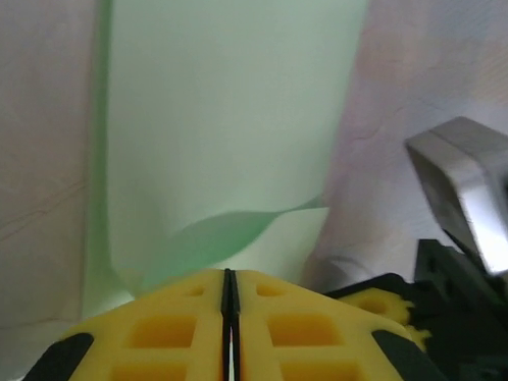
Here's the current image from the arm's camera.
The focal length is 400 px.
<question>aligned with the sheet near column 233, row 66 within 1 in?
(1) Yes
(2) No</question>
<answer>2</answer>
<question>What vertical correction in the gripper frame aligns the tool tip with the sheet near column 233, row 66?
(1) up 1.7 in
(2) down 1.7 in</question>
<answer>1</answer>
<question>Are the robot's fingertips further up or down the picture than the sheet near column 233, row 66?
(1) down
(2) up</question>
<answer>1</answer>
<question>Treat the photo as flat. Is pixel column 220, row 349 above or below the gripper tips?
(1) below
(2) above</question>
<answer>1</answer>
